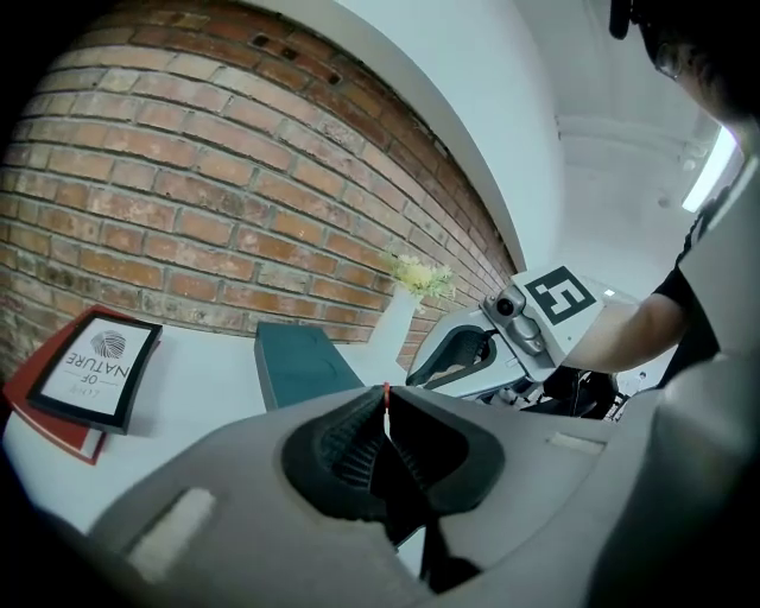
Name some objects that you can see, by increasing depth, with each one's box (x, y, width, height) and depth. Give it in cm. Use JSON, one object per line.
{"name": "teal box", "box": [254, 323, 111, 88], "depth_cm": 27.3}
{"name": "yellow flower bouquet", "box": [388, 253, 68, 45], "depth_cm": 41.1}
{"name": "white vase", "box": [368, 283, 54, 78], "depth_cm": 46.7}

